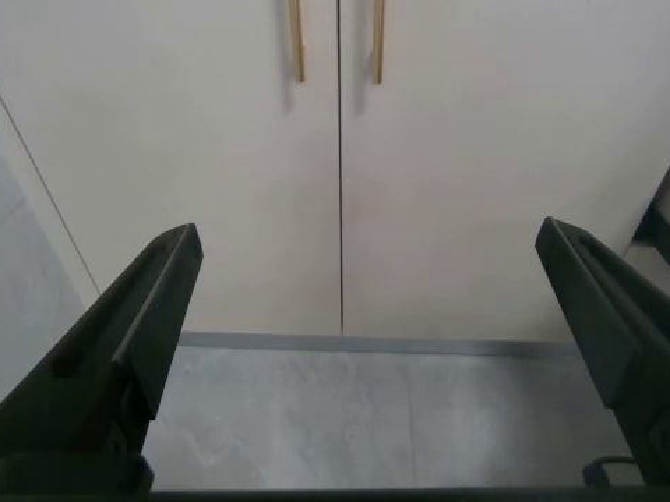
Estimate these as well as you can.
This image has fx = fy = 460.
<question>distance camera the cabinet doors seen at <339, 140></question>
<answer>0.551 m.</answer>
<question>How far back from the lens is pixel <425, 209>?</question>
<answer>0.606 m.</answer>
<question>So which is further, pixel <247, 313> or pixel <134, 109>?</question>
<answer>Pixel <247, 313>.</answer>
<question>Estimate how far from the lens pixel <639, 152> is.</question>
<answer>0.533 m.</answer>
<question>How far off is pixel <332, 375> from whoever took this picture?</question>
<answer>0.842 m.</answer>
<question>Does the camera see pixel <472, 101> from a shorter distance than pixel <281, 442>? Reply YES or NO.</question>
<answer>YES.</answer>
